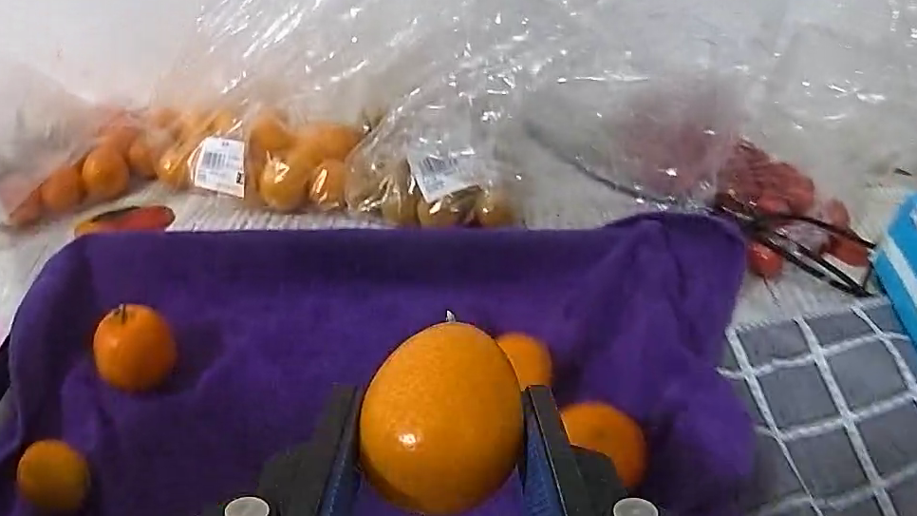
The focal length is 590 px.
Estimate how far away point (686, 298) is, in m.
0.275
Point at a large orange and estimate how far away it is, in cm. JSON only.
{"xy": [442, 419], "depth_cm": 9.9}
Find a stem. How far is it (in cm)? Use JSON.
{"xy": [121, 314], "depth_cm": 24.7}
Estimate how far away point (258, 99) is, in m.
0.387
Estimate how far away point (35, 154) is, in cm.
35.0
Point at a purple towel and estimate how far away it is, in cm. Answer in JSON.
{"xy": [336, 291], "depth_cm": 30.5}
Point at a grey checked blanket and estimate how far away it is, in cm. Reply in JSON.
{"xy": [906, 462], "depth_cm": 18.7}
